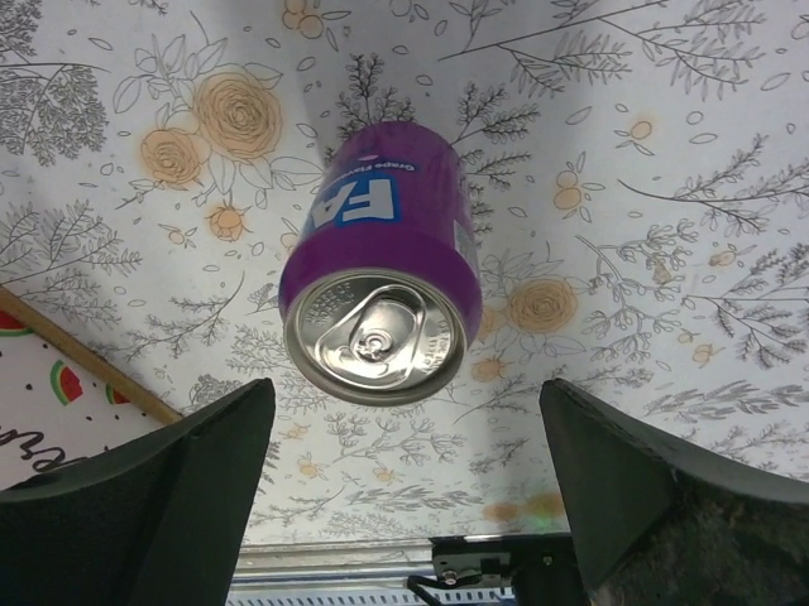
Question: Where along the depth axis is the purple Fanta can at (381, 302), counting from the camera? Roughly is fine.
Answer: 14 cm, roughly.

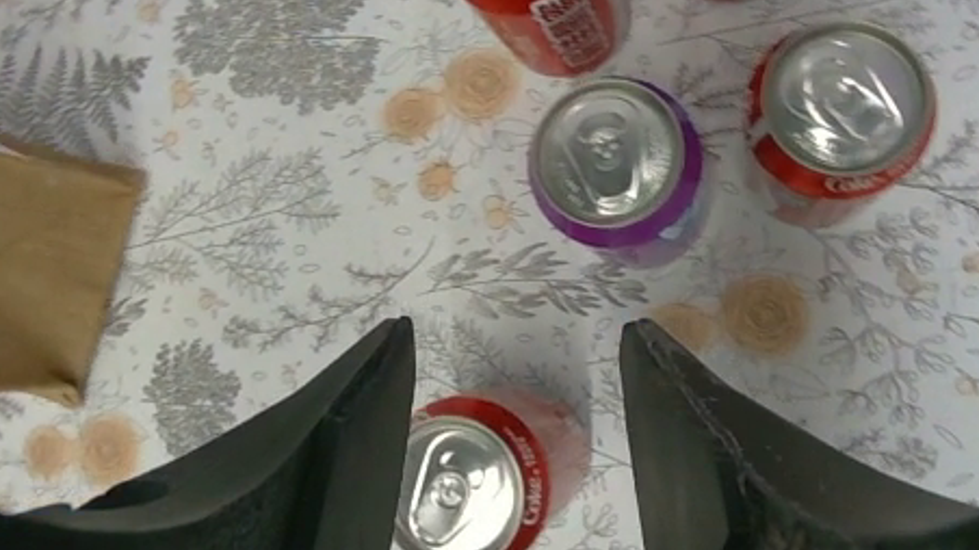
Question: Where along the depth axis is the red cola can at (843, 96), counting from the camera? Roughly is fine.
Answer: 29 cm, roughly.

